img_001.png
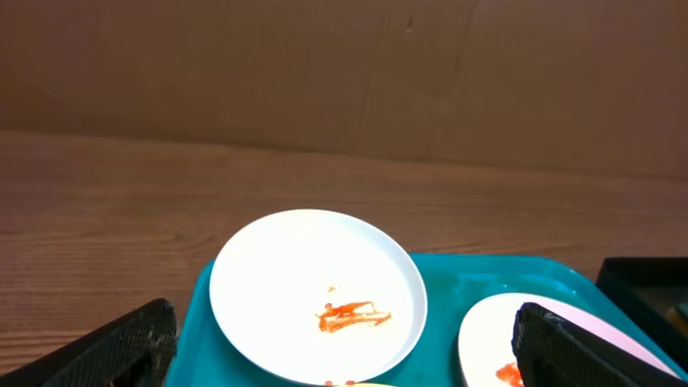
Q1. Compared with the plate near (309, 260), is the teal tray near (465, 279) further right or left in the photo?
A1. Right.

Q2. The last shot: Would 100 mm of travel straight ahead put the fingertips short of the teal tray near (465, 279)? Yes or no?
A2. Yes.

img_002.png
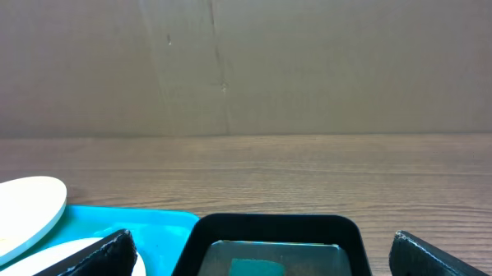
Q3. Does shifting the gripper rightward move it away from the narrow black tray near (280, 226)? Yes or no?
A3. No.

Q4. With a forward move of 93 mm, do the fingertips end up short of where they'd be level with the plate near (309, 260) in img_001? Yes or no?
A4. Yes.

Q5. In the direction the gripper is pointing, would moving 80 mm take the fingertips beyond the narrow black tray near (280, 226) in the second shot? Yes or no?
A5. No.

